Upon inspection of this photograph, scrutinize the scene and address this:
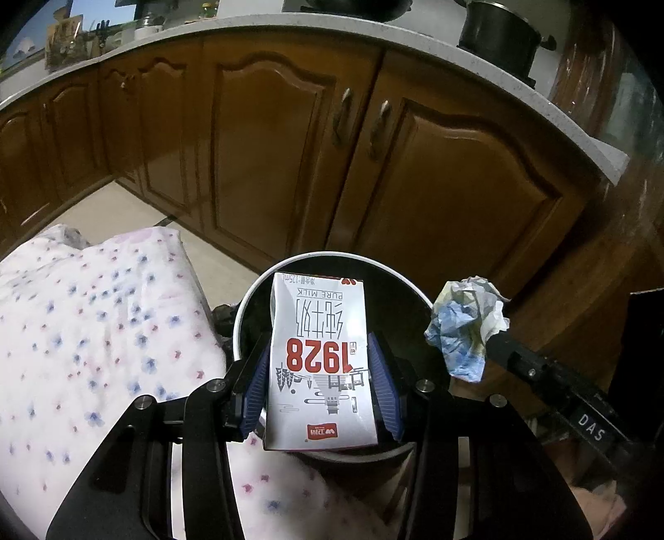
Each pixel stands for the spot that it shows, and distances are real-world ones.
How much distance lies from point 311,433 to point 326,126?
1.604 feet

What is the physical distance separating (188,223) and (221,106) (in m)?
0.526

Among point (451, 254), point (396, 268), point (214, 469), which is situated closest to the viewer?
point (214, 469)

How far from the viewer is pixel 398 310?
0.916 feet

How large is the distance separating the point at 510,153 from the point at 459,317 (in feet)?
1.205

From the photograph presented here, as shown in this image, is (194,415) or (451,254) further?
(451,254)

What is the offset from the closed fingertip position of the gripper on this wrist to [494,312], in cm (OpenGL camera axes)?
(11.0, 1.0, -0.1)

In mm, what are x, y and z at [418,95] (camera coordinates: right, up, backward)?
(161, 293, -324)

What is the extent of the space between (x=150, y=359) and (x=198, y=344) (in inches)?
1.91

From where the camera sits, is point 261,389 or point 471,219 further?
point 471,219

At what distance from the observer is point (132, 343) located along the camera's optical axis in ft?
0.587

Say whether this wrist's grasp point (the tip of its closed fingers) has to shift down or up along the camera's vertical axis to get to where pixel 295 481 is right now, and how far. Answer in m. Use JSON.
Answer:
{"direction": "down", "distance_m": 0.116}

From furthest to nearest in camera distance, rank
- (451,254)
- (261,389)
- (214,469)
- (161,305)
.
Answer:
1. (451,254)
2. (161,305)
3. (261,389)
4. (214,469)

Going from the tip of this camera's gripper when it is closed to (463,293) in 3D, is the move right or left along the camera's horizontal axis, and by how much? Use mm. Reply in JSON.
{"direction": "right", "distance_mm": 82}

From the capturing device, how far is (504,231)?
1.269 feet

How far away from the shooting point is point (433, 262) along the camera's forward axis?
511 millimetres

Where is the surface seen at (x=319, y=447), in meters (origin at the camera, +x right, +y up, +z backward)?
(0.000, -0.070, -0.087)

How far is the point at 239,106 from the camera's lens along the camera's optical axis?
0.484m

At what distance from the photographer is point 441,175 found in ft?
1.290

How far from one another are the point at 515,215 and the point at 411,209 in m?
0.208

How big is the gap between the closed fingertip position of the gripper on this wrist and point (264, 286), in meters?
0.110

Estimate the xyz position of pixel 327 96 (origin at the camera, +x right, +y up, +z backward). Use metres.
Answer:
(0.014, 0.327, -0.393)

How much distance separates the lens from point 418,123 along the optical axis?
0.358 m

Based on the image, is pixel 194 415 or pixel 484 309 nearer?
pixel 194 415

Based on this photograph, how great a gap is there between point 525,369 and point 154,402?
18.6 centimetres

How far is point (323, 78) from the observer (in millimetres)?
371

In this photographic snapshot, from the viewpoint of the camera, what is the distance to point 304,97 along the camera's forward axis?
413 millimetres
